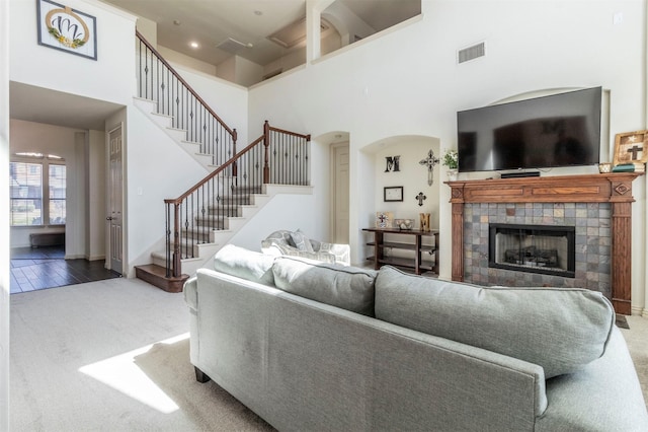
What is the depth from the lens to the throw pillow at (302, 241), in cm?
437.1
